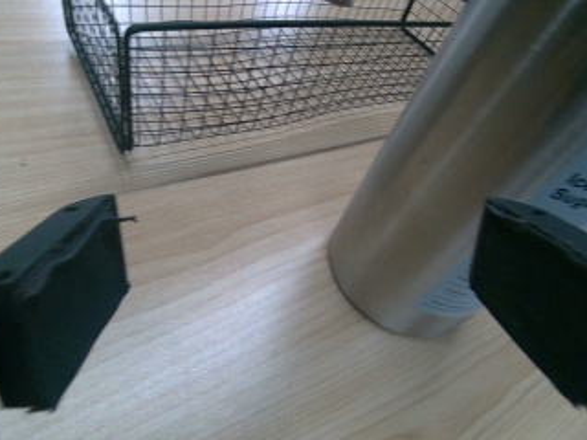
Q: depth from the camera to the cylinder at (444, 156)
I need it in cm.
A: around 14.4 cm
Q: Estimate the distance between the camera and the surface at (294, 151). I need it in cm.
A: around 27.8 cm
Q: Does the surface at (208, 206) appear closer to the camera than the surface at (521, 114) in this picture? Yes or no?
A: no
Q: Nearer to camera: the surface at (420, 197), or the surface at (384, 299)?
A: the surface at (420, 197)
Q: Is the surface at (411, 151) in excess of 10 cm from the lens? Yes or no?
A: yes
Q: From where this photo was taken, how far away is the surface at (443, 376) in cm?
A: around 19.9 cm
